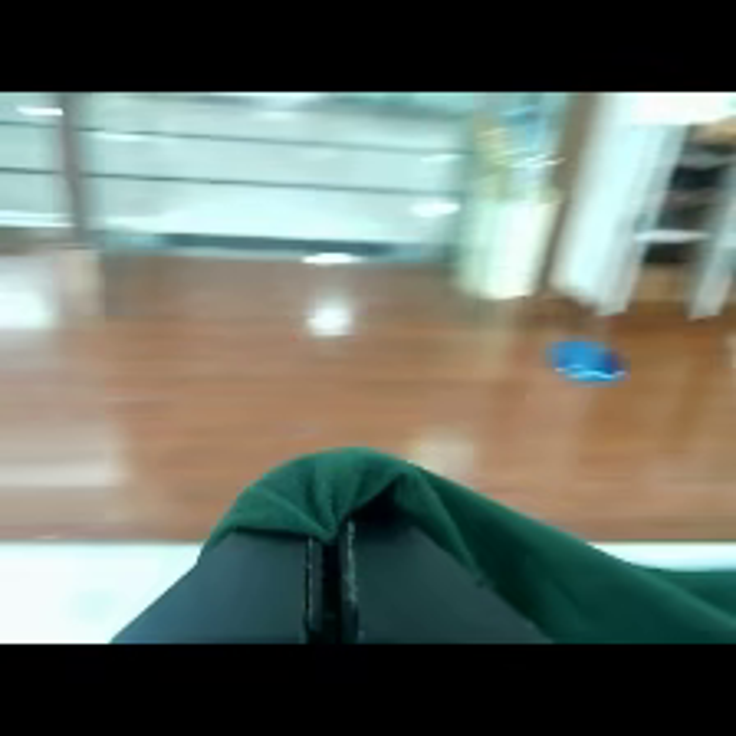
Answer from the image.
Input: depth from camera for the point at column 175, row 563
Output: 0.887 m
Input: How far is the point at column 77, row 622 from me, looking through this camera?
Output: 0.808 m
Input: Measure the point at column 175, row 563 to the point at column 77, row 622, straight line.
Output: 0.123 m
